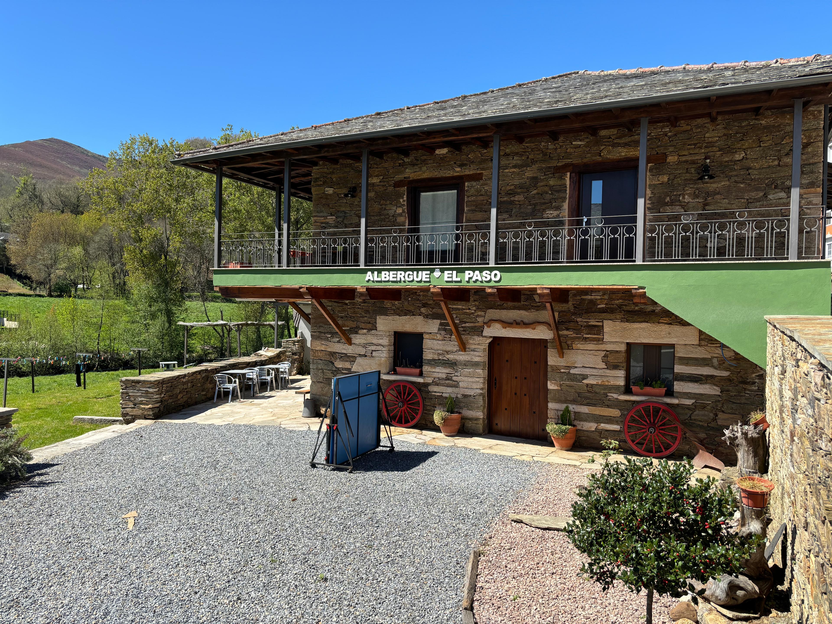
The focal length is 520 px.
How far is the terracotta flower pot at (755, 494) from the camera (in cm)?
444.5
